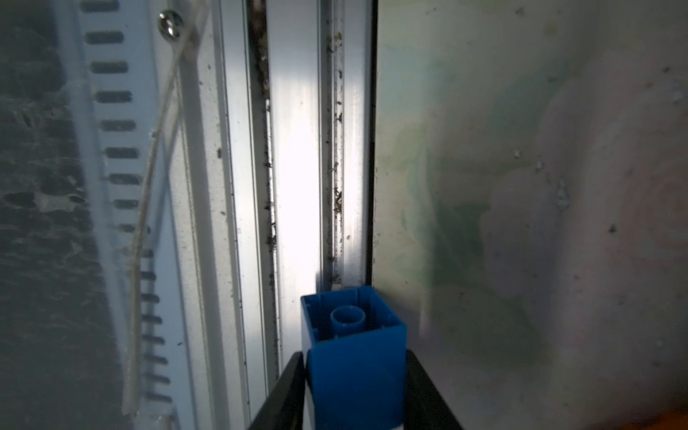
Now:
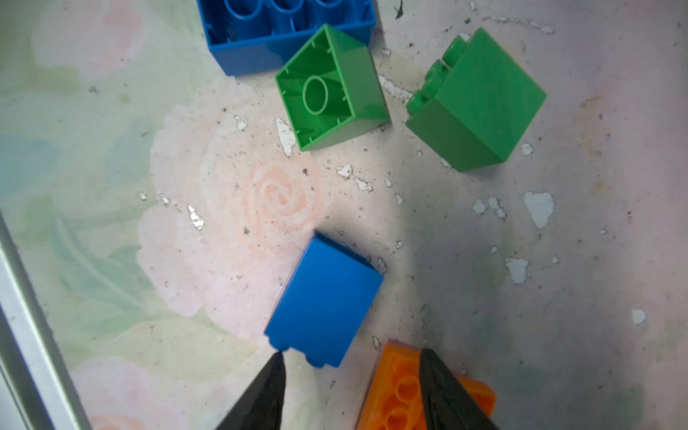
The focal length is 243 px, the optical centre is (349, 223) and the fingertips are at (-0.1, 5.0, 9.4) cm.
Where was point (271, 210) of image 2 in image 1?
[656, 214]
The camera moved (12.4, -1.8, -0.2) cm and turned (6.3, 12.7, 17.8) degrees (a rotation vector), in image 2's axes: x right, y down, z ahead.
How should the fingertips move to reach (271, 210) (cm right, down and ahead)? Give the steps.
Same point in image 1: (656, 214)
Lens distortion: small
With the camera's turn undone = (656, 214) rotated by (-6.3, -12.7, -17.8) degrees = (534, 173)
Shift in x = 534 - 271 = 263 px
Pixels from centre = 534 - 349 = 185 px
Depth = (focal length * move right - pixels from centre * move ahead) / shift = (243 * 12.4 - 185 * (-0.2)) / 263 = (3013.2 - (-37)) / 263 = 3050.2 / 263 = 11.6 cm
Right of the camera = (x - centre x) * depth / focal length = (271 - 349) * 11.6 / 243 = -3.7 cm
Down from the camera = (y - centre y) * depth / focal length = (210 - 223) * 11.6 / 243 = -0.6 cm
From the fingertips = (right, down, depth) - fingertips = (-3.7, -0.6, 11.6) - (-0.1, 5.0, 9.4) = (-3.6, -5.6, 2.2) cm
Between the fingers? no
